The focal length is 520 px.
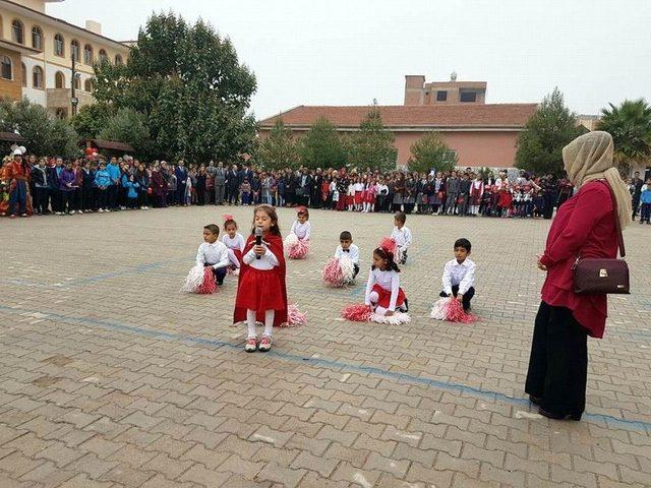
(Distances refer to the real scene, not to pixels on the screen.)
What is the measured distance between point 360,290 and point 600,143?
4.75 meters

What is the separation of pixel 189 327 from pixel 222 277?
2171 mm

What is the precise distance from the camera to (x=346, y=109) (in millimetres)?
46750

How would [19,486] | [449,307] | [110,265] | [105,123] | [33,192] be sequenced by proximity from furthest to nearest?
[105,123] → [33,192] → [110,265] → [449,307] → [19,486]

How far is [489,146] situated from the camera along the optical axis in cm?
3997

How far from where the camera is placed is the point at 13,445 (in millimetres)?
3164

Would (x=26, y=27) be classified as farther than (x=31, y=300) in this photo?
Yes

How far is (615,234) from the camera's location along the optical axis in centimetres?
358

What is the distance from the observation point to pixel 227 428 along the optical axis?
11.4ft

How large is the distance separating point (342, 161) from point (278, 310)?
3248cm

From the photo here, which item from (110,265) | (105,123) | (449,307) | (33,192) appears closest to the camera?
(449,307)

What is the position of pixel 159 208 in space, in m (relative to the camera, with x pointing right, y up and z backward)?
(-6.84, 1.44, -21.22)

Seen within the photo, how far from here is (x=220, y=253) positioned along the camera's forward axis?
775 cm

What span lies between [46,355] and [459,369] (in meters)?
3.73

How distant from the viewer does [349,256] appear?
26.6ft

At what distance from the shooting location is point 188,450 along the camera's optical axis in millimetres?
3180

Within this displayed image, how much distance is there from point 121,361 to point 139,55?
26826 mm

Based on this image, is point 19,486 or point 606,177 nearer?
point 19,486

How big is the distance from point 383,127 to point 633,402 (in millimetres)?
36239

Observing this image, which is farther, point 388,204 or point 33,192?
point 388,204

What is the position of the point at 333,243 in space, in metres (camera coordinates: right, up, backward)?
(0.19, 0.01, -12.81)

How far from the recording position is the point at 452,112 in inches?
1682

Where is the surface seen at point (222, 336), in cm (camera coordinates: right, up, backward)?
(-108, -96, -538)
